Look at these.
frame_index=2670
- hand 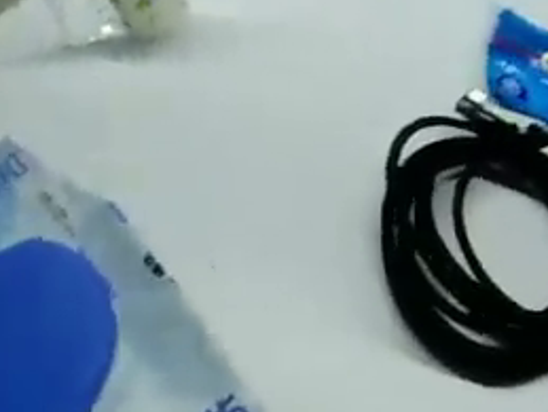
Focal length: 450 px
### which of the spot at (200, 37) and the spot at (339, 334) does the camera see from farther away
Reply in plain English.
Out of the spot at (200, 37) and the spot at (339, 334), the one further from the camera is the spot at (200, 37).

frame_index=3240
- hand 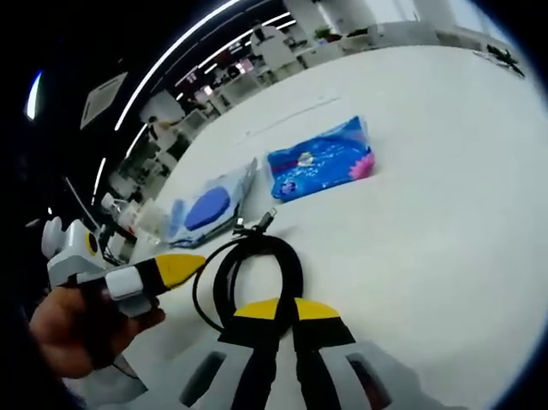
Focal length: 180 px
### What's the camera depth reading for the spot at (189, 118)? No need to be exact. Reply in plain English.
The camera sees the spot at (189, 118) at a depth of 223 centimetres.

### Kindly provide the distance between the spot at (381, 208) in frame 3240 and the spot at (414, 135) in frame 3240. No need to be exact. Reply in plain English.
The spot at (414, 135) in frame 3240 lies at a distance from the spot at (381, 208) in frame 3240 of about 12 centimetres.

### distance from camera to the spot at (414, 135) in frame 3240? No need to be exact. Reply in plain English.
The picture puts the spot at (414, 135) in frame 3240 at a depth of 17 centimetres.

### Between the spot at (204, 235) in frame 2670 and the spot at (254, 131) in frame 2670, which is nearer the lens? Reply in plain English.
Checking the spot at (254, 131) in frame 2670 against the spot at (204, 235) in frame 2670, the one with less depth is the spot at (204, 235) in frame 2670.

